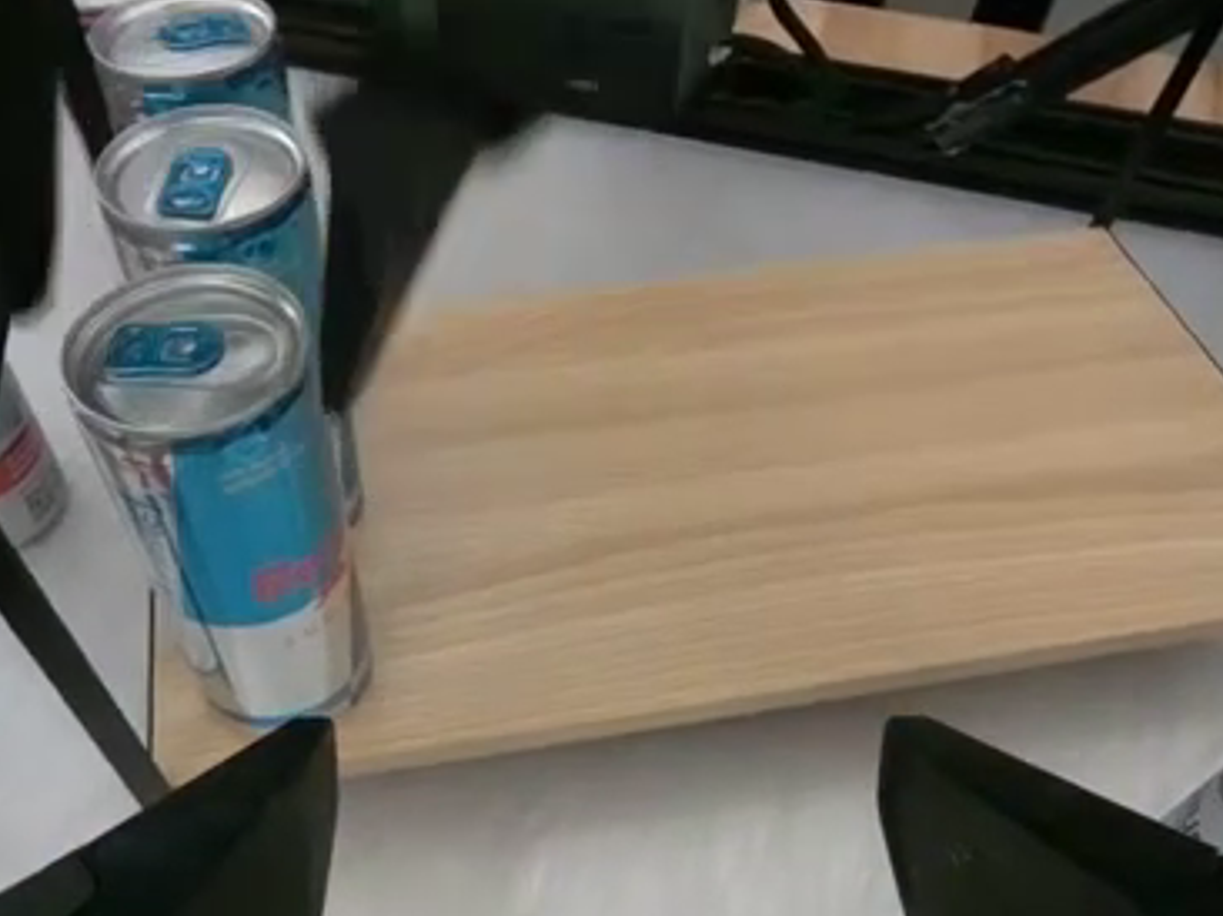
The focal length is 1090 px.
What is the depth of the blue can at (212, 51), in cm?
29.6
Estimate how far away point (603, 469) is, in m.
0.380
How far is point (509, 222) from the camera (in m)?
0.543
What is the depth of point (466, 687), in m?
0.328
